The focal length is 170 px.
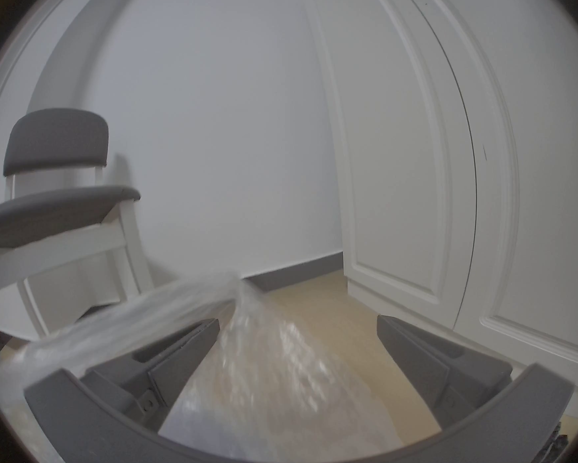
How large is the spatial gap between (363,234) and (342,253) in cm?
38.2

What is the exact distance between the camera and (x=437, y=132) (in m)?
0.225

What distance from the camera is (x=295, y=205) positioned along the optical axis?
0.728 m

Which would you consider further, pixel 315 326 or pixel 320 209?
pixel 320 209

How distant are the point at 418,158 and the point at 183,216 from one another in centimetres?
72.0

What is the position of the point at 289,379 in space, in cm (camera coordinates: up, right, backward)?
(-32.4, -0.1, -30.3)

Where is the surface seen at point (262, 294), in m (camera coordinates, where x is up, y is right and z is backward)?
(-0.271, -0.114, -0.715)

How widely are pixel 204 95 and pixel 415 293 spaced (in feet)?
3.132

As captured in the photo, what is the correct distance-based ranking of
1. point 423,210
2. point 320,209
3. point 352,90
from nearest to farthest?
point 423,210 → point 352,90 → point 320,209

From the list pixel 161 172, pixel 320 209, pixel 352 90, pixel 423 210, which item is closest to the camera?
pixel 423 210

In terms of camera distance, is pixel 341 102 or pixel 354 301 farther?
pixel 354 301

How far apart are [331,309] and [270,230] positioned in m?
0.381

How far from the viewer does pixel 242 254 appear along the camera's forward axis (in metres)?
0.670

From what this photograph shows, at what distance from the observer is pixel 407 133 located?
28.6cm

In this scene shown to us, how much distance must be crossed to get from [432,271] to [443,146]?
0.252 meters

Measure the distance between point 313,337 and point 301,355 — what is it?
75mm

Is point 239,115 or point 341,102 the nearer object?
point 341,102

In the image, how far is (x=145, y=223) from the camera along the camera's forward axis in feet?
1.703

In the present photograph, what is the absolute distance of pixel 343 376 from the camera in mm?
292

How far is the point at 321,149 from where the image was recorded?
74.0 cm

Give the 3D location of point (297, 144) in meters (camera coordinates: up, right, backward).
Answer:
(0.378, 0.034, -0.695)

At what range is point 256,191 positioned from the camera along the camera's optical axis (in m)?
0.661

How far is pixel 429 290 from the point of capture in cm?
29.8
